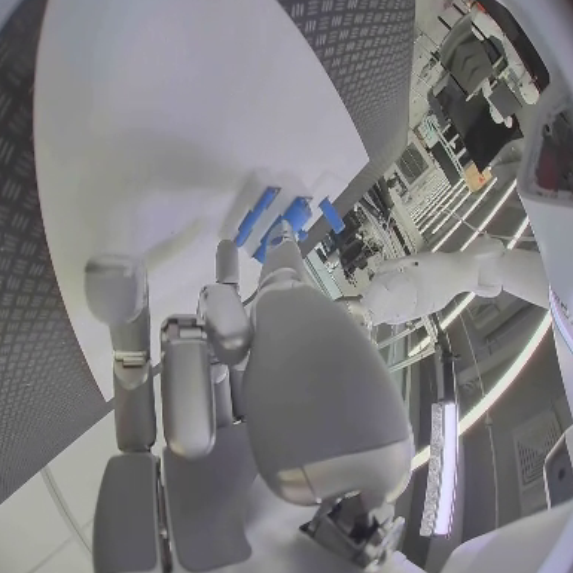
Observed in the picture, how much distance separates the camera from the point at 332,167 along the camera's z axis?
214 mm

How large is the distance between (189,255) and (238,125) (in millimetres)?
83

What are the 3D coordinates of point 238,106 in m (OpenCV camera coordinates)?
(-0.020, -0.065, 0.075)

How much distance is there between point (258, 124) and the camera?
0.300ft

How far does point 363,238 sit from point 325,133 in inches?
68.06

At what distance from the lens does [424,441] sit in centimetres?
168.6

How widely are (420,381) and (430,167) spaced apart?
2.165 metres

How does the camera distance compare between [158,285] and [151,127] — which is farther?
[158,285]

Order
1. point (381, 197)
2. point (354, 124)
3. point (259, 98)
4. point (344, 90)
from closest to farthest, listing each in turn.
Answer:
point (259, 98), point (344, 90), point (354, 124), point (381, 197)

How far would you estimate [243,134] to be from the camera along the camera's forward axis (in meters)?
0.090

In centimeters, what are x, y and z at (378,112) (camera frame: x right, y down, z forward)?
(10.9, -16.0, 18.7)

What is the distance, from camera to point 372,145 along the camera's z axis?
0.268 meters

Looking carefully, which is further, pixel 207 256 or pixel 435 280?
pixel 435 280

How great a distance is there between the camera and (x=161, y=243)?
0.101 meters

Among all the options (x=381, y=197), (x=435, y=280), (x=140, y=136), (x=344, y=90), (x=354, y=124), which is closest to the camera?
(x=140, y=136)

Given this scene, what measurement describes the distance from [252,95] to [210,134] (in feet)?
0.078

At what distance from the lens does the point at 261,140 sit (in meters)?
0.102

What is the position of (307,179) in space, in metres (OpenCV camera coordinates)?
(0.021, -0.085, 0.188)

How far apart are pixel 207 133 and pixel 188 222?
0.048 meters

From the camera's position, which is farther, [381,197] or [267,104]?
[381,197]

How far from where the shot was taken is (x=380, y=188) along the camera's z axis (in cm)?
70.1

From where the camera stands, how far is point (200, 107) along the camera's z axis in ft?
0.202

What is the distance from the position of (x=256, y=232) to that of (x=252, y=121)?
8.7cm
